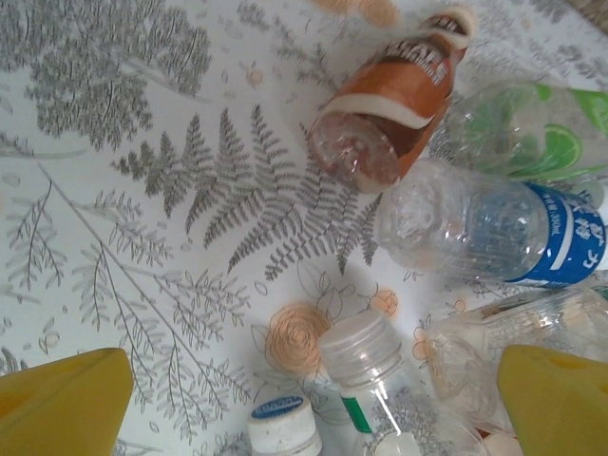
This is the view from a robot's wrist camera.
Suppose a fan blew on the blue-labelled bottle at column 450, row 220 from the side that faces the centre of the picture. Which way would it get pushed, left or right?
right
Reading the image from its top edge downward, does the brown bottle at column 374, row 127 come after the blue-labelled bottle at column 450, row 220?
no
